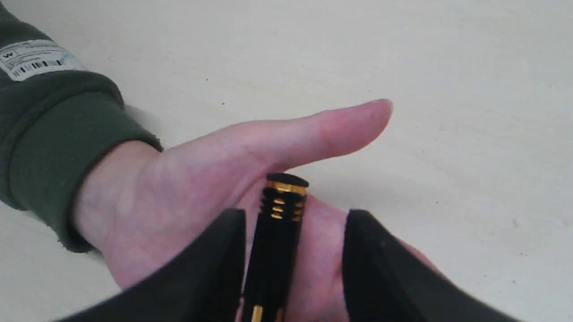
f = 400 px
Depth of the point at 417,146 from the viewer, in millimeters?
245 millimeters
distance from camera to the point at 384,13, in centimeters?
30.7 centimeters
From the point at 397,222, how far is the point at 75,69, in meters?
0.197 meters
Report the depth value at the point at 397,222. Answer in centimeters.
22.3 centimeters
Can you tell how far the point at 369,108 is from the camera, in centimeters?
14.7 centimeters
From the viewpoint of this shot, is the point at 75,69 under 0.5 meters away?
Yep
